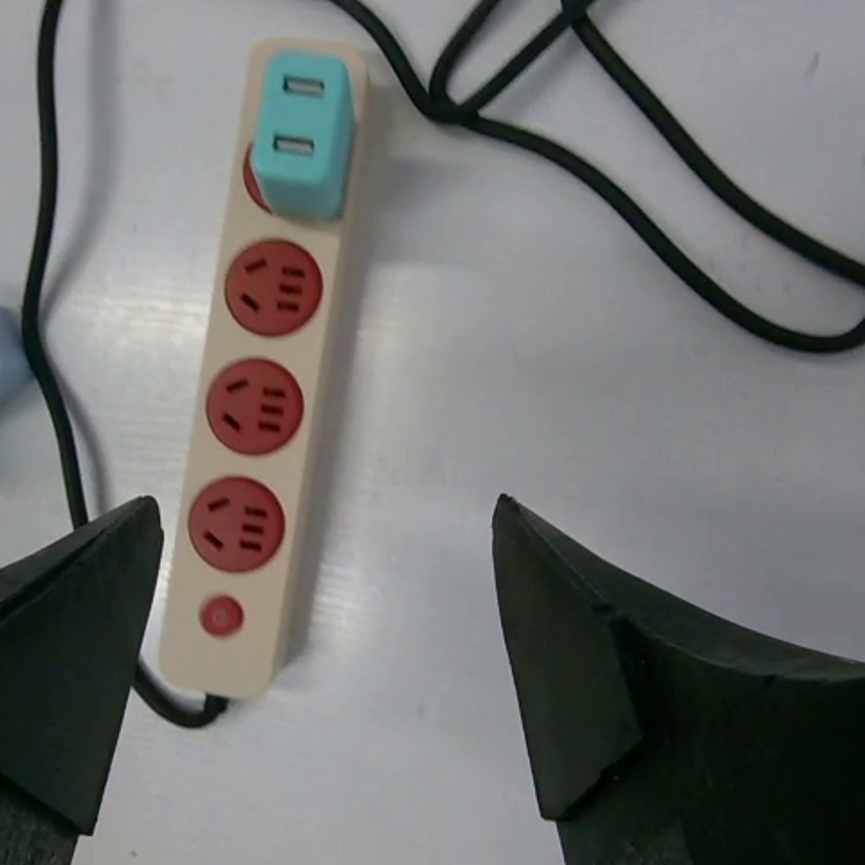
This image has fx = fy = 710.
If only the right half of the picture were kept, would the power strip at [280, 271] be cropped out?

yes

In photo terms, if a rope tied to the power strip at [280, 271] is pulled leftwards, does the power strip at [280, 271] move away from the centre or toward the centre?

away from the centre

